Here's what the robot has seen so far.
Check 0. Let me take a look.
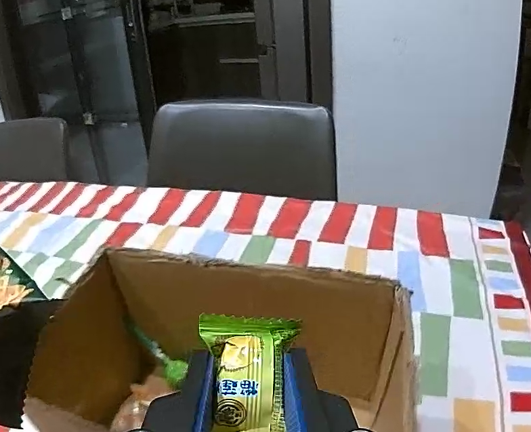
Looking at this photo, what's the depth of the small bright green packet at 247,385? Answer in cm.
That's 10.7 cm.
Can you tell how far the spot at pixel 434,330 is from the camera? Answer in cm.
It's roughly 41.6 cm from the lens.
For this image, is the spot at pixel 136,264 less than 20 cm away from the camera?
no
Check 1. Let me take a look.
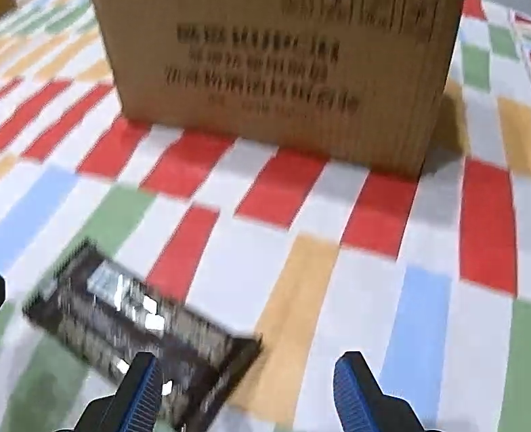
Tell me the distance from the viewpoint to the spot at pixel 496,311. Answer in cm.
Close to 21.1 cm.
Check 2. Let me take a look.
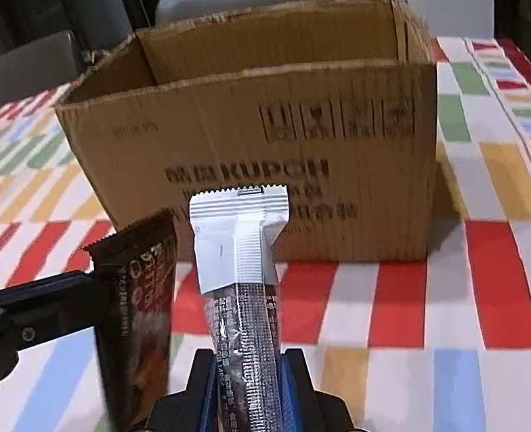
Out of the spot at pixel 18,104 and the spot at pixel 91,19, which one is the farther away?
The farther one is the spot at pixel 91,19.
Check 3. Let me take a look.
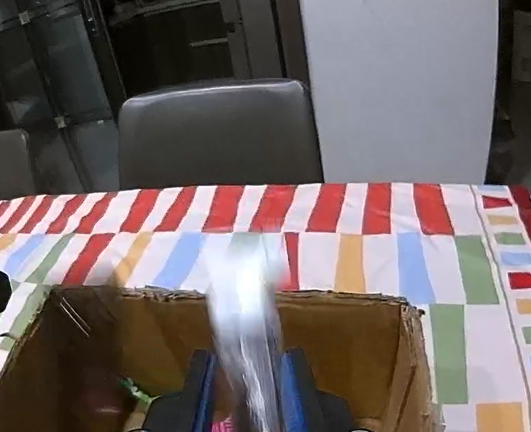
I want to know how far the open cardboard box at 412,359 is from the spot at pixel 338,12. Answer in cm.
That's roughly 114.6 cm.
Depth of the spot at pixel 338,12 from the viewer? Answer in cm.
Roughly 111.2 cm.
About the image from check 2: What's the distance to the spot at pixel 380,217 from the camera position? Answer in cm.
About 25.8 cm from the camera.
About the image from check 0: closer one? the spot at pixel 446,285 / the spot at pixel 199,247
The spot at pixel 446,285, I think.
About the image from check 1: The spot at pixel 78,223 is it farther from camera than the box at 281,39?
yes
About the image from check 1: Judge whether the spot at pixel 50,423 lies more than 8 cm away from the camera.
yes
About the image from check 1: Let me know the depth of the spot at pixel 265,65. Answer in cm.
24.6 cm, roughly.
